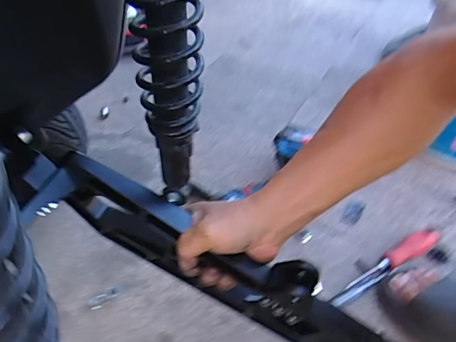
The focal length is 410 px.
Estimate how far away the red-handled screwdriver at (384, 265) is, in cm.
64.3
